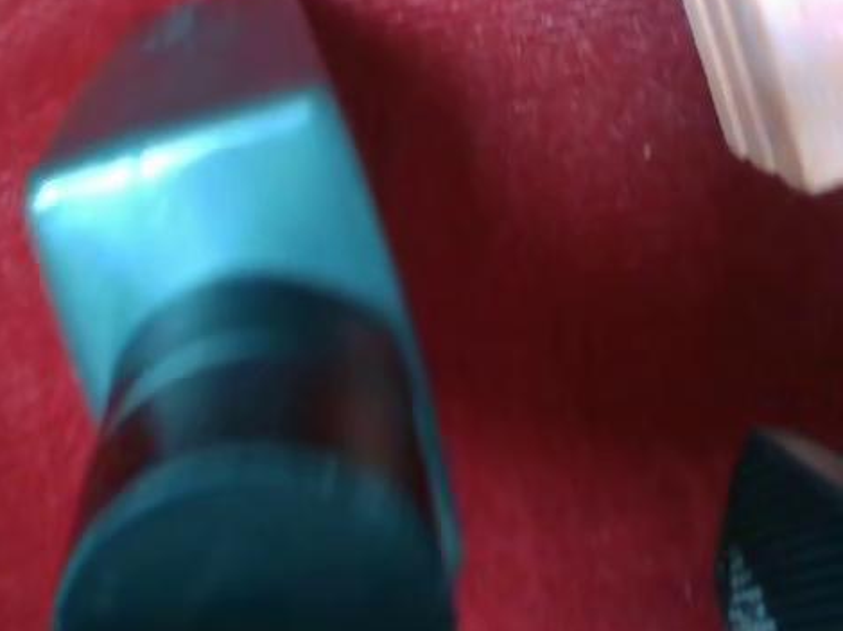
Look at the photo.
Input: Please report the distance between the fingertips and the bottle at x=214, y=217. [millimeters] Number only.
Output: 38
